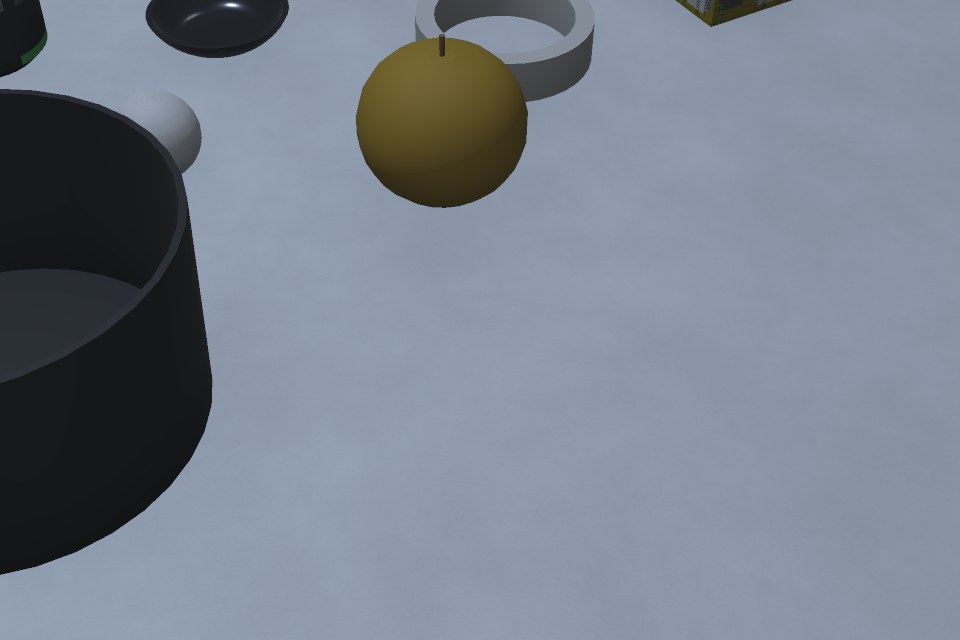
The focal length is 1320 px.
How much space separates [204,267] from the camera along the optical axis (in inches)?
23.33

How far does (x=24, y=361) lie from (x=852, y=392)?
34.1cm

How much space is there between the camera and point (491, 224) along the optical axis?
61.8 centimetres

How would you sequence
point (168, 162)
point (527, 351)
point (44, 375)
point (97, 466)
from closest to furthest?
point (44, 375)
point (97, 466)
point (168, 162)
point (527, 351)

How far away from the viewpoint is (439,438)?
1.715ft

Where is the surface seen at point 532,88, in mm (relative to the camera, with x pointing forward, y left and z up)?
(685, -27, 120)

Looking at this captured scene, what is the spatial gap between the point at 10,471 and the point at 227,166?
245 millimetres

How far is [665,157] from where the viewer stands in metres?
0.657

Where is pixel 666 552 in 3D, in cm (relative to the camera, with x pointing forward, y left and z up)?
(48.5, -6.9, -8.5)

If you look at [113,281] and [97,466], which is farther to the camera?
[113,281]

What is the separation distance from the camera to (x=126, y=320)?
0.435 m

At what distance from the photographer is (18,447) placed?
17.03 inches

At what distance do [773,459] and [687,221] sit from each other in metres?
0.146

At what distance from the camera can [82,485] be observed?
46.1cm

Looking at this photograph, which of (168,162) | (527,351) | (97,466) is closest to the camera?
(97,466)

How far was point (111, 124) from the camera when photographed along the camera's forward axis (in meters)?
0.516

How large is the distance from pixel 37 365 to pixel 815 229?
1.195ft

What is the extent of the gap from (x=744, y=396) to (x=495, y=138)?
0.157 metres

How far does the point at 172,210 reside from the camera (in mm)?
510

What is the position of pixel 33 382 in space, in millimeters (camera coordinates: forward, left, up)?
(418, 141, -20)

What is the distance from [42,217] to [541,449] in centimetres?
23.6

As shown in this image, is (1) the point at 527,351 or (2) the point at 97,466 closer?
(2) the point at 97,466
